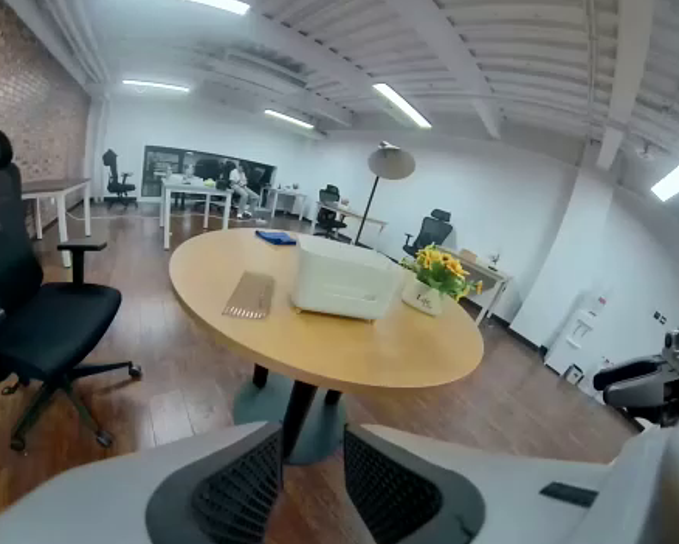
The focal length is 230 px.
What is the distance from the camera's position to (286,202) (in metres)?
6.29

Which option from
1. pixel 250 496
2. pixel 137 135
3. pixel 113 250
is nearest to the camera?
pixel 250 496

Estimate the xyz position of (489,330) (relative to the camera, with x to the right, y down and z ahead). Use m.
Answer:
(2.014, 0.737, 2.831)

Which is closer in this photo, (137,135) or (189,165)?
(137,135)

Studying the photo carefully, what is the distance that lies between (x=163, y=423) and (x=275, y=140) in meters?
6.39

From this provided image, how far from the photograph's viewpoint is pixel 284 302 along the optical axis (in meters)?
0.48

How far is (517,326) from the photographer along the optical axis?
2.96 metres

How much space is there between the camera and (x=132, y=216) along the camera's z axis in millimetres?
3156

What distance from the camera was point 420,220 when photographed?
4.14m

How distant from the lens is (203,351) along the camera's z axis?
3.790 ft

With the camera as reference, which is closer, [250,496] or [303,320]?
[250,496]

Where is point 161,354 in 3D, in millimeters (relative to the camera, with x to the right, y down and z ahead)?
(-966, 431, 1019)

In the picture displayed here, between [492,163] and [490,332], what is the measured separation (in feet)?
8.46

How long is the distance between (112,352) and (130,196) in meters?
5.02

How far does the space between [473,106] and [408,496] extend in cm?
393.2

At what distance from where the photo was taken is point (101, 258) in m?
1.69

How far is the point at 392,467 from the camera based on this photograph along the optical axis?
64mm

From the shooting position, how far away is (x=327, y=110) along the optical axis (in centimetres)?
468.0

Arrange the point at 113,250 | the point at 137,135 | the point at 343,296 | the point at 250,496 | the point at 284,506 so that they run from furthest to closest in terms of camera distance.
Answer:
the point at 137,135 → the point at 113,250 → the point at 284,506 → the point at 343,296 → the point at 250,496

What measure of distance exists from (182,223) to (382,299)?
13.402 feet

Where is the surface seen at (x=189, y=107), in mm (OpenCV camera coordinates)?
(-3115, -3702, 4047)

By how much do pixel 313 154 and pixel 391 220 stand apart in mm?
3156

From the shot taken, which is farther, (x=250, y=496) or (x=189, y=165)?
(x=189, y=165)
